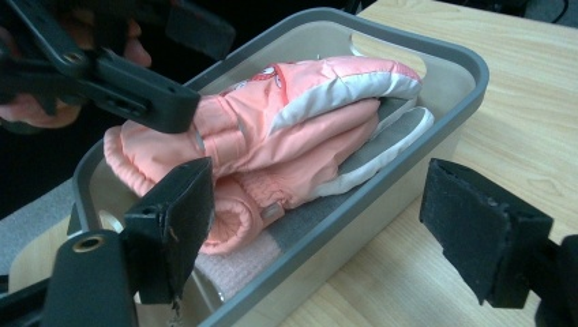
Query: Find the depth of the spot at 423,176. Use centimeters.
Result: 20.7
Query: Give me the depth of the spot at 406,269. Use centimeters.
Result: 20.6
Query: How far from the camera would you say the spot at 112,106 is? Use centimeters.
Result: 12.4
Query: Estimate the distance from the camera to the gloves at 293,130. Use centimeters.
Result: 17.0
